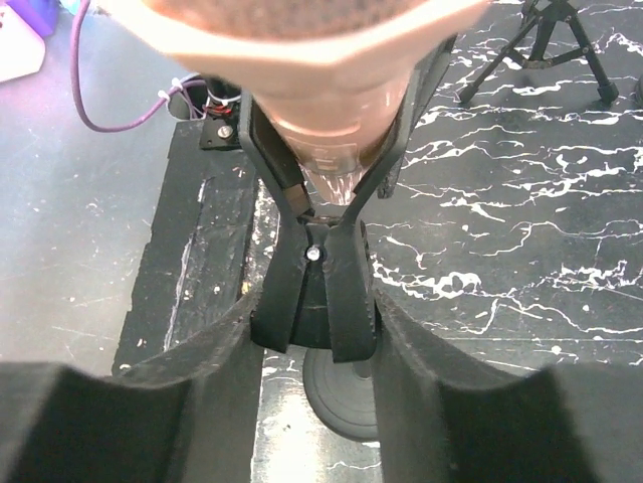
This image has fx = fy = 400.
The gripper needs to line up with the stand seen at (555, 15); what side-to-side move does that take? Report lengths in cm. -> 24.2 cm right.
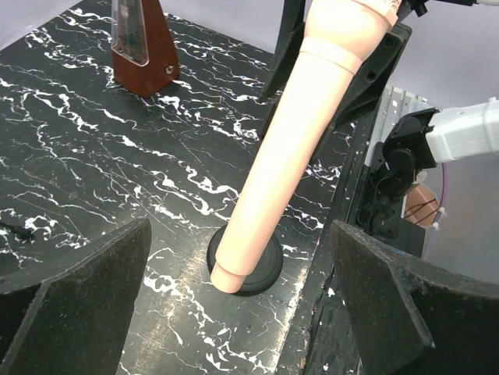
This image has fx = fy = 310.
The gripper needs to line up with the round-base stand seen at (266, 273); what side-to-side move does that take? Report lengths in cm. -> 3.4 cm right.
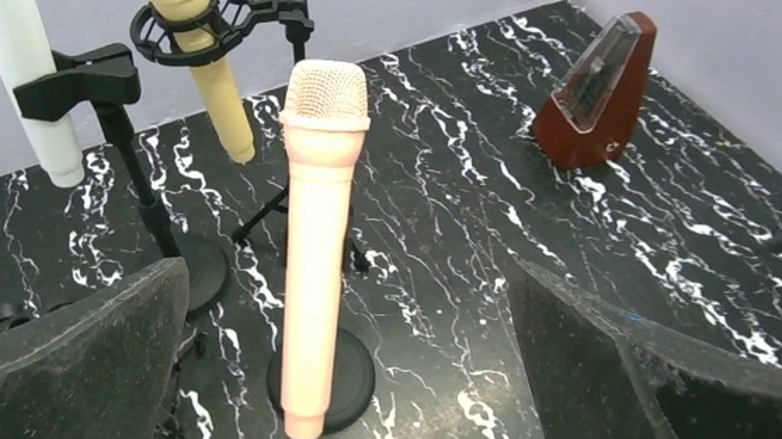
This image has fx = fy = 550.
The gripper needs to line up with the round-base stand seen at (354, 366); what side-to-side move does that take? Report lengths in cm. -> 0.1 cm right.
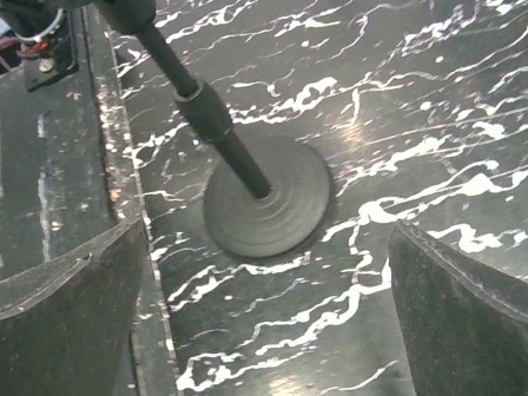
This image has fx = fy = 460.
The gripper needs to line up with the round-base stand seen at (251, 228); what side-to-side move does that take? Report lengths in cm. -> 1.2 cm left.
